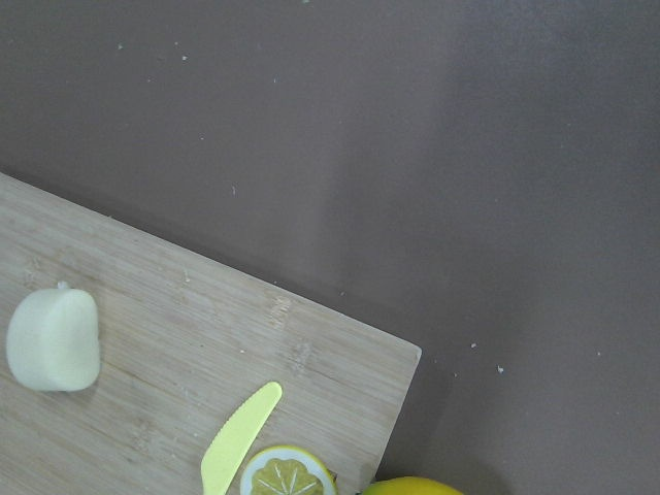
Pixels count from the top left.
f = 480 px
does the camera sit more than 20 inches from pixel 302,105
nope
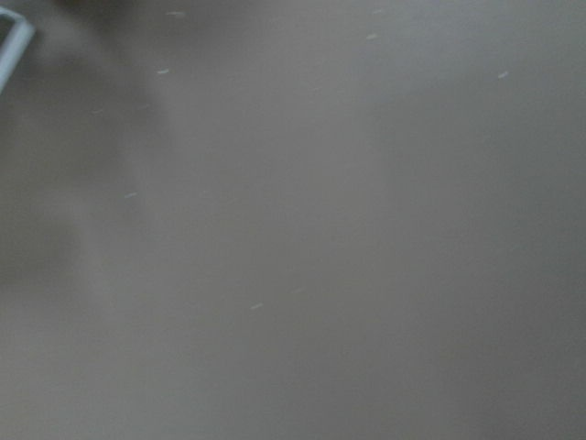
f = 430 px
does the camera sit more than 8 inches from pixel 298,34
yep
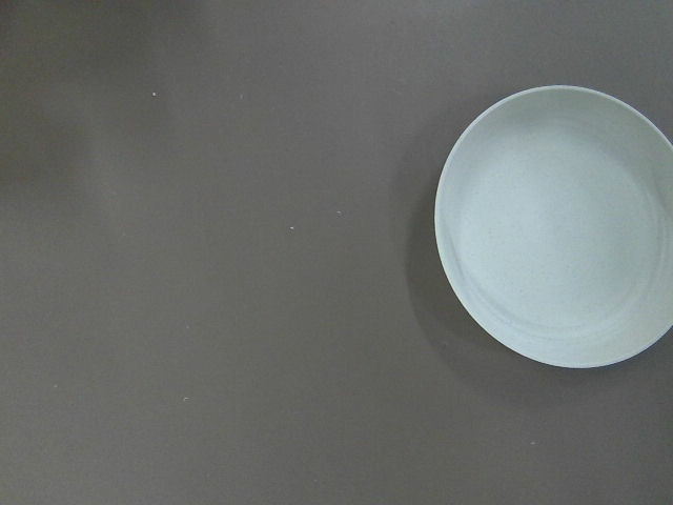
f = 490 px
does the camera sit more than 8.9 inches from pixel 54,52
yep
